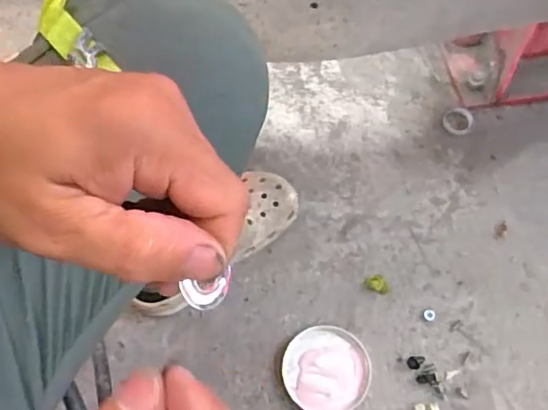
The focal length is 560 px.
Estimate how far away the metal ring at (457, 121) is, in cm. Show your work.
Edge pixels: (441, 121), (473, 121)
Real size ~ 4.8 cm
Size in pixels = 473 - 441 = 32 px
Depth = focal length * real size / size in pixels = 560 * 4.8 / 32 = 84.0 cm
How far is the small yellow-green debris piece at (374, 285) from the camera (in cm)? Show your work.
Edge pixels: (364, 284), (387, 284)
Real size ~ 3.2 cm
Size in pixels = 387 - 364 = 23 px
Depth = focal length * real size / size in pixels = 560 * 3.2 / 23 = 77.9 cm
